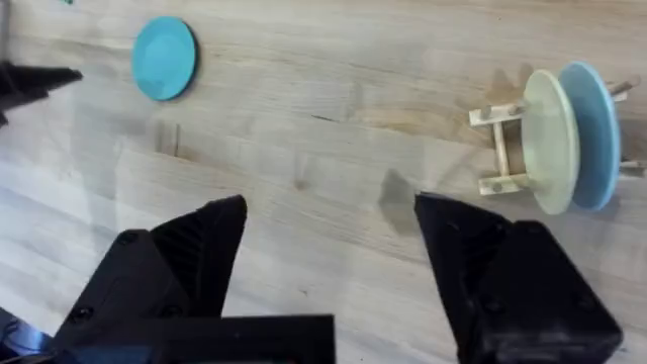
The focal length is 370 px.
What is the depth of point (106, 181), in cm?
57.3
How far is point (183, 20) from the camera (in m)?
0.508
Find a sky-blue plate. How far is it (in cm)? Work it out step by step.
Location: (593, 135)
Opposite edges: (585, 64), (601, 208)
Span in pixels = sqrt((601 - 585)^2 + (208 - 64)^2) = 145 px
Actual span: about 10.1 cm
Depth = focal length * actual span / span in pixels = 370 * 10.1 / 145 = 25.8 cm
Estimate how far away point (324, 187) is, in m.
0.437
